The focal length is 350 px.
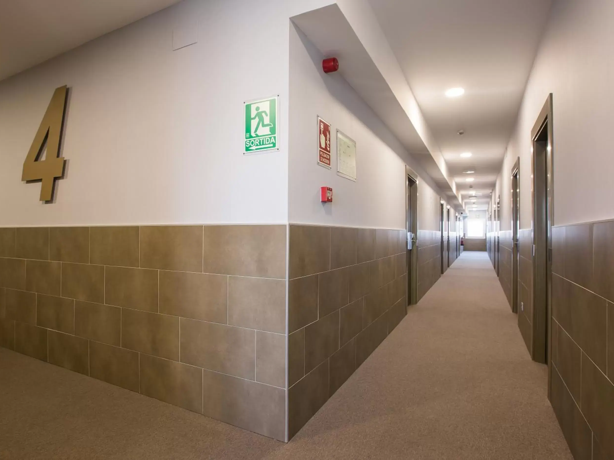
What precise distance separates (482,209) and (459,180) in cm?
1662

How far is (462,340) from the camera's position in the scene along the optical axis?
3859mm

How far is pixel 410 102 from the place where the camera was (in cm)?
397

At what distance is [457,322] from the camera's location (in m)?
4.70

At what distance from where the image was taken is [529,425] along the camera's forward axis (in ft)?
7.04

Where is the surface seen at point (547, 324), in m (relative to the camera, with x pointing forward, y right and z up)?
(3.18, 2.21, -0.87)

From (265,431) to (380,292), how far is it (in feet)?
6.73

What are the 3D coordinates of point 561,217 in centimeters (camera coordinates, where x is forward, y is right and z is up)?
(220, 162, 8)

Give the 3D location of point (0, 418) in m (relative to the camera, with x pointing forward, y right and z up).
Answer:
(2.24, -1.91, -1.18)

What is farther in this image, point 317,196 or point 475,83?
point 475,83

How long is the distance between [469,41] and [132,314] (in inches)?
138

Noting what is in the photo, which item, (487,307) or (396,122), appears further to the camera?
(487,307)

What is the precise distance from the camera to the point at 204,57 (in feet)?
7.57

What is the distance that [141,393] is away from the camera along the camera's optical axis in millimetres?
2513

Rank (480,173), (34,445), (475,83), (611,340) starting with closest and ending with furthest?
(611,340), (34,445), (475,83), (480,173)

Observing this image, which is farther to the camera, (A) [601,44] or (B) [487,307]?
(B) [487,307]

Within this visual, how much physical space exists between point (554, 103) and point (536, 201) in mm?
1090

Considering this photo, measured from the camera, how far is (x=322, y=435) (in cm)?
204

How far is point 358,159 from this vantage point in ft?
10.3

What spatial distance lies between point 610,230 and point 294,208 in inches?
57.3

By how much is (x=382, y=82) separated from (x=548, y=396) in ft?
8.88

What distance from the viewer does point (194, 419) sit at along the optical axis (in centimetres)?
219

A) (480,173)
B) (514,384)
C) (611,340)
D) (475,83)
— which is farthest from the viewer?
(480,173)
